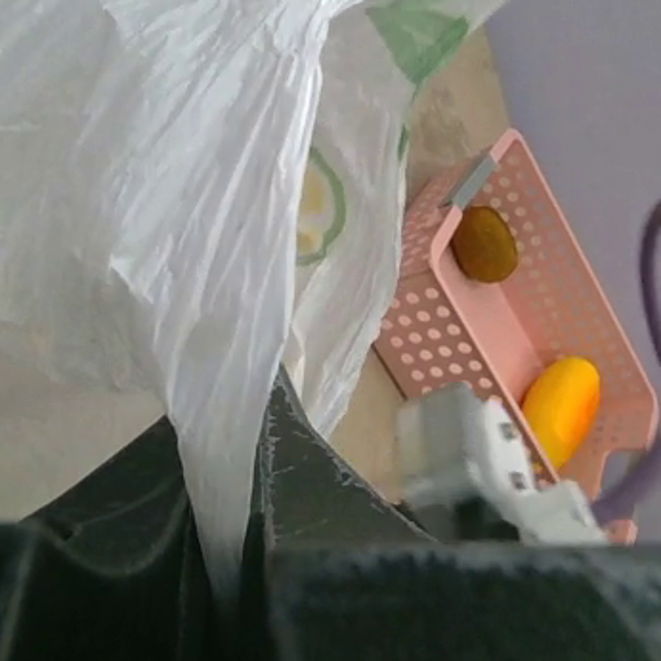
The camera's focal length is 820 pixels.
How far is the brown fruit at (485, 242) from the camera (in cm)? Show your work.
Physical size ~ 6.1 cm
Opposite edges: (485, 207), (485, 281)
Apparent size = 281 - 207 = 74 px
Distance = focal length * physical size / apparent size = 820 * 6.1 / 74 = 67.6 cm
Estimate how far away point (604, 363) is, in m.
0.724
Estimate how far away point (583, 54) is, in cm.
82.7
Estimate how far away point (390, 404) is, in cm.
57.7
